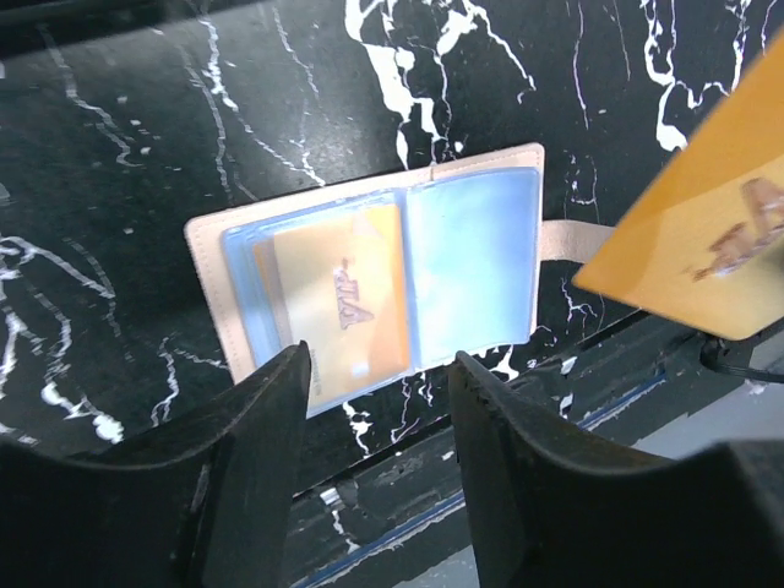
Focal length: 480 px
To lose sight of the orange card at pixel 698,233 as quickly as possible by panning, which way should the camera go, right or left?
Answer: Left.
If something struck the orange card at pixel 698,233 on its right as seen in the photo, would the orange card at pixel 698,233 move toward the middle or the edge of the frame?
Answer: The middle.
